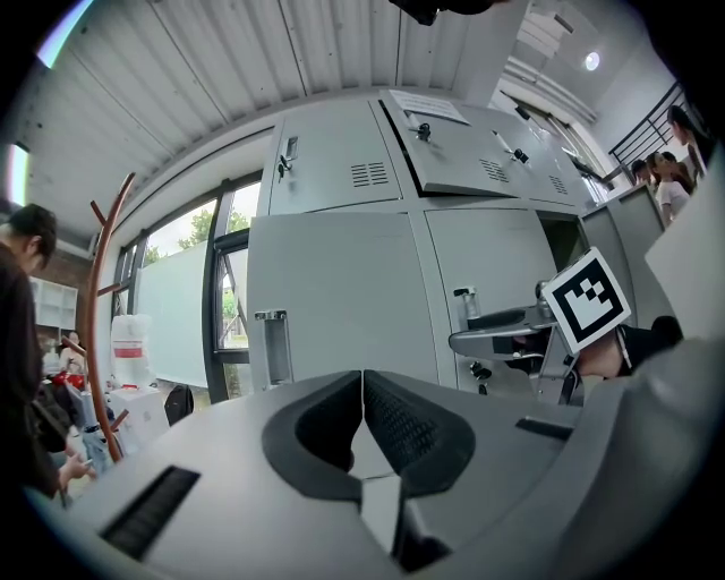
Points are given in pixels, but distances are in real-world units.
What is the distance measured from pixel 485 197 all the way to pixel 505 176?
0.120 m

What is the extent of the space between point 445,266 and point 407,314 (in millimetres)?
103

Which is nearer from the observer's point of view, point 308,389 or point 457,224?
point 308,389

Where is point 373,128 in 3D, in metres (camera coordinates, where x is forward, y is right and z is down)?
(0.337, 0.029, -0.396)

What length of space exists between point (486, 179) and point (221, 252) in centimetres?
162.7

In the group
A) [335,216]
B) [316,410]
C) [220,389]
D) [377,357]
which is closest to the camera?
[316,410]

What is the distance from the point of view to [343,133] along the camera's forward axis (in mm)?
339

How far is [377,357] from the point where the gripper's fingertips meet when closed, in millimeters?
122

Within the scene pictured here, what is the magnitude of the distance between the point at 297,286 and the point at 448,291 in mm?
225

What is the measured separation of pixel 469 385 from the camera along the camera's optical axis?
0.731 feet

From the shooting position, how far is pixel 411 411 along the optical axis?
64mm

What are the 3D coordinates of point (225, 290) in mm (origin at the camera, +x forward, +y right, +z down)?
(1161, -1080, 26)

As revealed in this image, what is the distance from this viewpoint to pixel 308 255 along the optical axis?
9.20 inches

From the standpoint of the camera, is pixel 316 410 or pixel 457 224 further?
pixel 457 224

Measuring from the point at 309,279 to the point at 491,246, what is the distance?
1.029ft

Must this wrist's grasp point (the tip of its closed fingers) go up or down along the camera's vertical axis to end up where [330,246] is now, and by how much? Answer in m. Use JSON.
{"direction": "up", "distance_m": 0.113}

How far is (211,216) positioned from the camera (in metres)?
1.264

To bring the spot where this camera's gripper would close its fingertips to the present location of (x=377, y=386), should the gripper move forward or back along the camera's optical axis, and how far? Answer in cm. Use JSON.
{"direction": "back", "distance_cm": 1.9}

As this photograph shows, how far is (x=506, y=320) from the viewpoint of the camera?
0.648 feet

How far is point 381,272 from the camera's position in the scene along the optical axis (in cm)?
25.0

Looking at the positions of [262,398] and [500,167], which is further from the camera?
[500,167]

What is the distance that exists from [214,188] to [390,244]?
6.816 ft

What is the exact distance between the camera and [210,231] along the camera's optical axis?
112.9cm

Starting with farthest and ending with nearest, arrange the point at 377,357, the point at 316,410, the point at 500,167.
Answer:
the point at 500,167, the point at 377,357, the point at 316,410

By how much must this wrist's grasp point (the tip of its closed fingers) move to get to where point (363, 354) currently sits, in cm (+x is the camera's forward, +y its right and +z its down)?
(11.1, -0.6, 3.6)

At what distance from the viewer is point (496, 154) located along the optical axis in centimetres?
31.0

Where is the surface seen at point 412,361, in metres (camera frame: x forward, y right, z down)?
(0.231, 0.074, 0.108)
